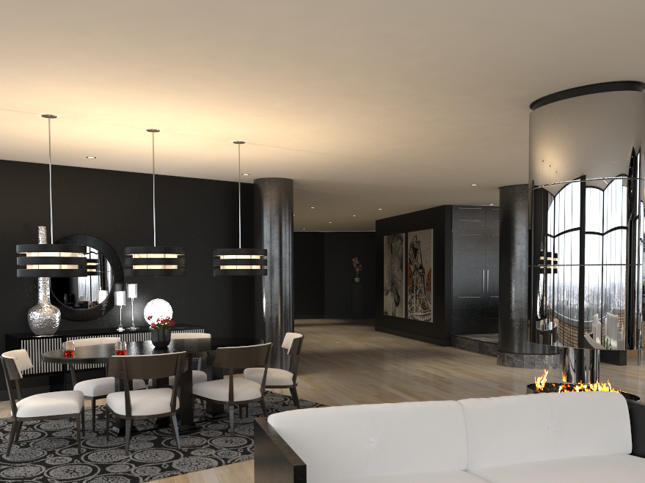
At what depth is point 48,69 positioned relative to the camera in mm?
4211

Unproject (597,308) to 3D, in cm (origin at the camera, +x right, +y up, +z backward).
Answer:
(192, -47, -452)

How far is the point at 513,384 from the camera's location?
26.8 ft

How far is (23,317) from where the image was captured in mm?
7398

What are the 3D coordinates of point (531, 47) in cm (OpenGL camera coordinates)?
(121, 111, -387)

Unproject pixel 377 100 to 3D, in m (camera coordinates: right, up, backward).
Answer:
(0.41, 1.06, -4.99)

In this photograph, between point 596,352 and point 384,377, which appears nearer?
point 596,352

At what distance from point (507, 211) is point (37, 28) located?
7710 millimetres

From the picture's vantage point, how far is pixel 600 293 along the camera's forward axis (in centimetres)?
451

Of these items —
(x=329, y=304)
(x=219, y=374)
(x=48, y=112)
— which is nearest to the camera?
(x=48, y=112)

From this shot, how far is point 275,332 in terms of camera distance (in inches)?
346

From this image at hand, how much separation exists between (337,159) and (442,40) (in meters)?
3.81

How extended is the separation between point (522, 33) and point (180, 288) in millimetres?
6074

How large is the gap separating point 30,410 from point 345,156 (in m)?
4.17

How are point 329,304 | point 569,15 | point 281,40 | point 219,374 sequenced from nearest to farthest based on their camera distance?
point 569,15 → point 281,40 → point 219,374 → point 329,304

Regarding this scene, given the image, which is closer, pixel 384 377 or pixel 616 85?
pixel 616 85

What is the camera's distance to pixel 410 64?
4.17 m

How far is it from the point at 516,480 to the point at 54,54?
11.3 feet

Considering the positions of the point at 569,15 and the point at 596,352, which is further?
the point at 596,352

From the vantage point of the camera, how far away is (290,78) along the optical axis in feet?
14.6

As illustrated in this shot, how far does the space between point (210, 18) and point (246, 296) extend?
6.20 m

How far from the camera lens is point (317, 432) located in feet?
9.48

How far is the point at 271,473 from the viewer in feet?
8.64
